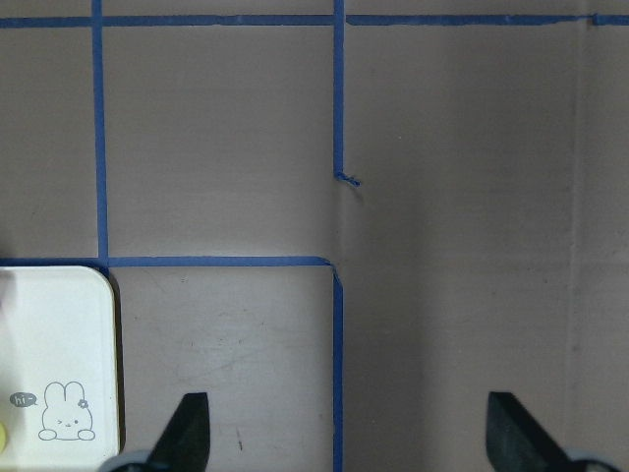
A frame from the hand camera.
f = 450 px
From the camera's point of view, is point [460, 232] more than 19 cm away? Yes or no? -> Yes.
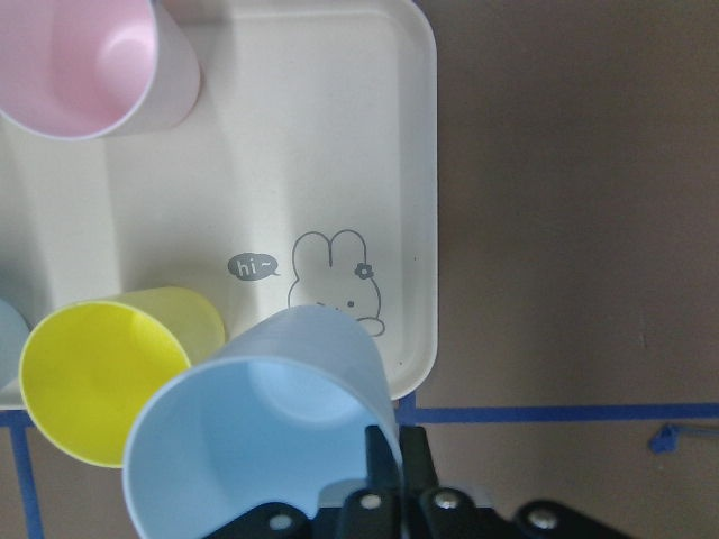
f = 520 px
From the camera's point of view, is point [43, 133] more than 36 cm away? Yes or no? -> No.
